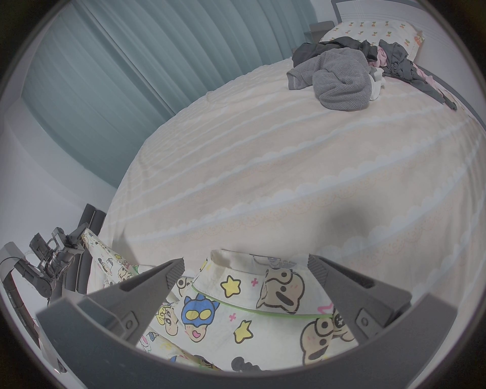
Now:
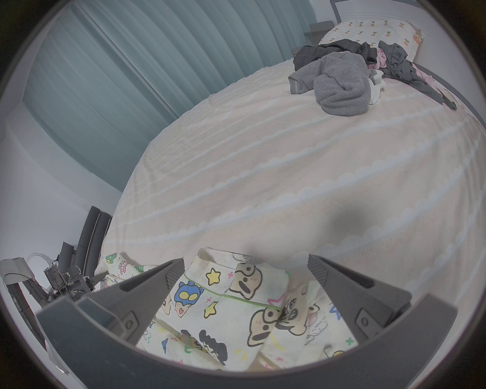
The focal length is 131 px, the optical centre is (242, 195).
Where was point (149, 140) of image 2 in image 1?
[145, 137]
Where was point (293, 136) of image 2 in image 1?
[290, 130]
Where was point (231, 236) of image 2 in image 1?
[222, 235]
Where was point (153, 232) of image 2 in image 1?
[143, 230]
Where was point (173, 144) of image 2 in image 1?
[168, 140]
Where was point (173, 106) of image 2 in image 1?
[171, 104]
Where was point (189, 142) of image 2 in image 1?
[184, 138]
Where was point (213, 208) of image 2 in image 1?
[204, 204]
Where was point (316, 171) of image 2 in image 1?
[315, 166]
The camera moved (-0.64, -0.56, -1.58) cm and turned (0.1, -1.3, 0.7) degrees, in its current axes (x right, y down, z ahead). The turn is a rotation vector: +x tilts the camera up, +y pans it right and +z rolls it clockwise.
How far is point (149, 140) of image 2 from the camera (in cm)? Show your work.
Match in image 1: (145, 137)
Lens distortion: too large to triangulate
Depth by eye ≈ 125.8 cm
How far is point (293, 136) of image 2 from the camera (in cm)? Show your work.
Match in image 1: (290, 130)
Lens distortion: too large to triangulate
Depth by eye ≈ 23.0 cm
